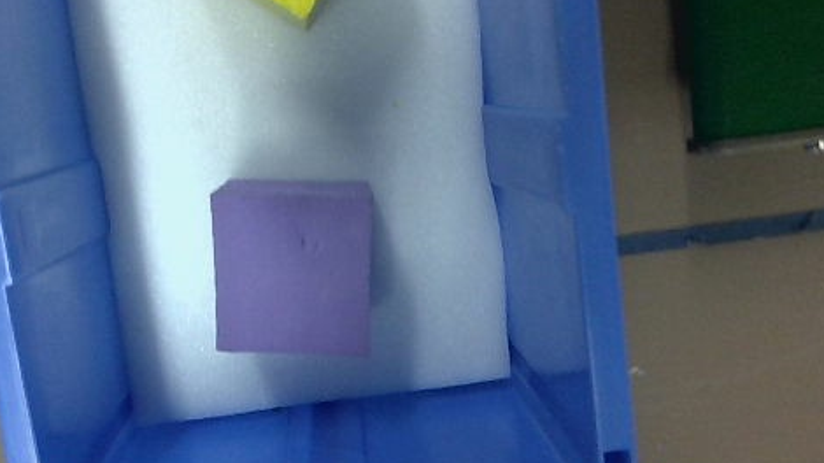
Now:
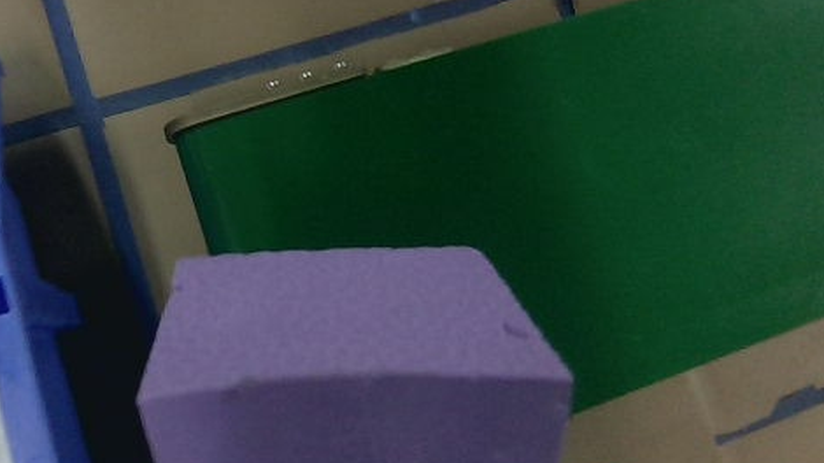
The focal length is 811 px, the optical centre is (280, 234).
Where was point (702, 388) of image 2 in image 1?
out of view
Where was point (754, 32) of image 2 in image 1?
out of view
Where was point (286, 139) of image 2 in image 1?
out of view
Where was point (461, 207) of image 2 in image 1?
out of view
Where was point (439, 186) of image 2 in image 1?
out of view
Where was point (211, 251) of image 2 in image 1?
out of view
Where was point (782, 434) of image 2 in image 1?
out of view
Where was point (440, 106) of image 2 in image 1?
out of view
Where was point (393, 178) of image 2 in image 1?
out of view
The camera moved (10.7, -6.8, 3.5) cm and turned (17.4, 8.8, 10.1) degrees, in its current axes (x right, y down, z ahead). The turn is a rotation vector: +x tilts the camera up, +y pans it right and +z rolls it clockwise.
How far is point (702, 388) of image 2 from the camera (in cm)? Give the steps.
Same point in image 1: out of view, so can't triangulate
Depth ≈ 38.6 cm
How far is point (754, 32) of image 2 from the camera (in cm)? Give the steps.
Same point in image 1: out of view, so can't triangulate
Depth ≈ 33.7 cm
